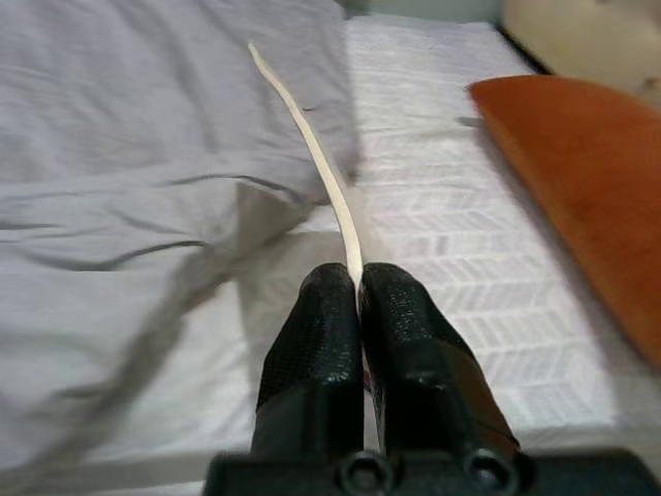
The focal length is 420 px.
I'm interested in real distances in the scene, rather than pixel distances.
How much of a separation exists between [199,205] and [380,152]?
0.299 metres

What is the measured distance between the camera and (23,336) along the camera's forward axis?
0.276 meters

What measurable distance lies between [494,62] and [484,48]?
2.79 inches

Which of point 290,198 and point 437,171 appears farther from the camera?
point 437,171

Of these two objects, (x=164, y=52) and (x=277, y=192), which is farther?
(x=164, y=52)

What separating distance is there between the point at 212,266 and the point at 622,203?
1.314 feet

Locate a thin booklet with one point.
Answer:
(310, 141)

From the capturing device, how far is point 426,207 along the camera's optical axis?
1.664 feet

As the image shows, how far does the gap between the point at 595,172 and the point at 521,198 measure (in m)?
0.104

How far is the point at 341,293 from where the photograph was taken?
0.078 m

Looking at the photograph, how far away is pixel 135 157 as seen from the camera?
0.457m

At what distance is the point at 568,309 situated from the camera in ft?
1.388

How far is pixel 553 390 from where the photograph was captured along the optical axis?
1.216 ft

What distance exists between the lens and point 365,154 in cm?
57.5

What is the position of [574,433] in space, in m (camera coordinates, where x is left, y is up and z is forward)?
(-0.216, -0.164, 0.363)

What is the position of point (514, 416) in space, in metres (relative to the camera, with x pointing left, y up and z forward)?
(-0.159, -0.145, 0.354)

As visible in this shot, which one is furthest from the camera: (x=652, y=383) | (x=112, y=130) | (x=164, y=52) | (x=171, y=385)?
(x=164, y=52)

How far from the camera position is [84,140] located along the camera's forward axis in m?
0.474
